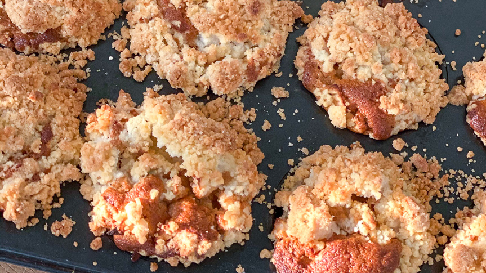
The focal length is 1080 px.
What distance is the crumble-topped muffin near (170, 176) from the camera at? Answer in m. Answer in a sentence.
The crumble-topped muffin near (170, 176) sits 0.496 m from the camera.
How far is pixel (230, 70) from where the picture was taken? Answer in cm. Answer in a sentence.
In this image, the depth of pixel (230, 70) is roughly 51.8 cm.
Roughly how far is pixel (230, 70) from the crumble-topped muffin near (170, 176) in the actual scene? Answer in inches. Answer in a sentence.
Pixel (230, 70) and the crumble-topped muffin near (170, 176) are 2.3 in apart.
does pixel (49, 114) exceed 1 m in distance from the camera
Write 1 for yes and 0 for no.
0
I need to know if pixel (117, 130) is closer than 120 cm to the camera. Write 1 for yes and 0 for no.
1
